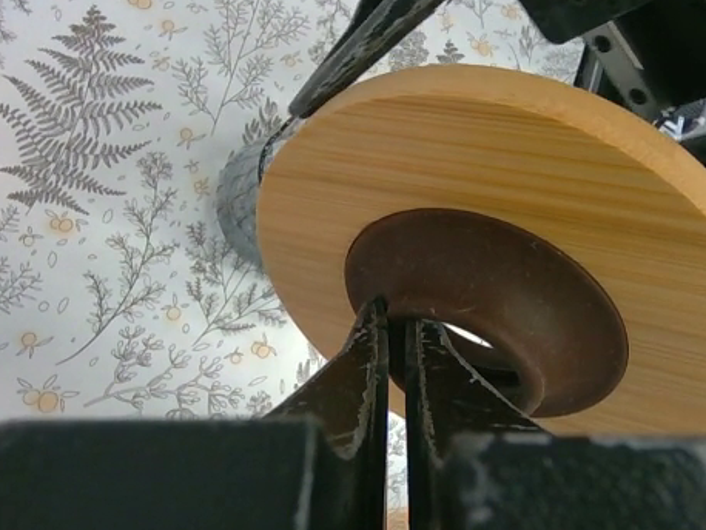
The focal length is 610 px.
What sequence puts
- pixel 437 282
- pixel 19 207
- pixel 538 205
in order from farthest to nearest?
pixel 19 207 > pixel 437 282 > pixel 538 205

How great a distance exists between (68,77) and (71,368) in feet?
0.673

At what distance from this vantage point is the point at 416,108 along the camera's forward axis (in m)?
0.110

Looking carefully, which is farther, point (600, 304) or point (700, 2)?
point (700, 2)

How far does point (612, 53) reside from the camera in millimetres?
171

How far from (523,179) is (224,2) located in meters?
0.450

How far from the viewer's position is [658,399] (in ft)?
0.431

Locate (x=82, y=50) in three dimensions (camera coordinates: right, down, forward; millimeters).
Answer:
(-196, -157, 449)

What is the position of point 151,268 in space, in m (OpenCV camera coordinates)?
(-0.142, 0.002, 0.443)

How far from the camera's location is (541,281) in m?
0.124

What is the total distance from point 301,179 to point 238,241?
0.312 metres

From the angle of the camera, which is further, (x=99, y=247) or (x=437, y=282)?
(x=99, y=247)

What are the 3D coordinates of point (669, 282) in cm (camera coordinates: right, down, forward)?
(5.9, 0.3, 10.8)

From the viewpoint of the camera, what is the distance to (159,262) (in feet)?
1.461

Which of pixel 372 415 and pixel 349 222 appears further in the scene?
pixel 349 222

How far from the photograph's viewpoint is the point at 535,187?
4.25 inches

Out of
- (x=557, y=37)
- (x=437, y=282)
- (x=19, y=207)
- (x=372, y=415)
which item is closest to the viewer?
(x=372, y=415)

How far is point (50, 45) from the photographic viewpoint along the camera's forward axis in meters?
0.443

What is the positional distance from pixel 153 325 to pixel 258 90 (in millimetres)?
200

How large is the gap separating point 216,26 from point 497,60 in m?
0.263

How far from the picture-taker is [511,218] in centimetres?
11.7

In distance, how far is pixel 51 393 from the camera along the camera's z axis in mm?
412

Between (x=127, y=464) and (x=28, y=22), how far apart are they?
0.496 metres
